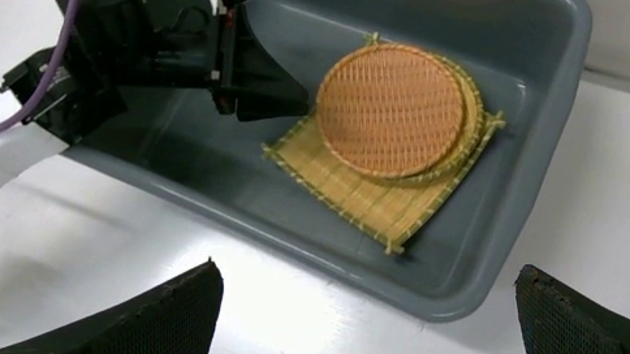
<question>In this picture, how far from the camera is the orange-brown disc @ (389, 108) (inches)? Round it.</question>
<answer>25 inches</answer>
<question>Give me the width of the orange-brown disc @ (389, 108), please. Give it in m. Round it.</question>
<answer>0.18 meters</answer>
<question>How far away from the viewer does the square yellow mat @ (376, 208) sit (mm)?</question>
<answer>611 millimeters</answer>
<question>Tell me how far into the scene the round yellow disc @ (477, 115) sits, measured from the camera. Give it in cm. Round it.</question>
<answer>62 centimeters</answer>
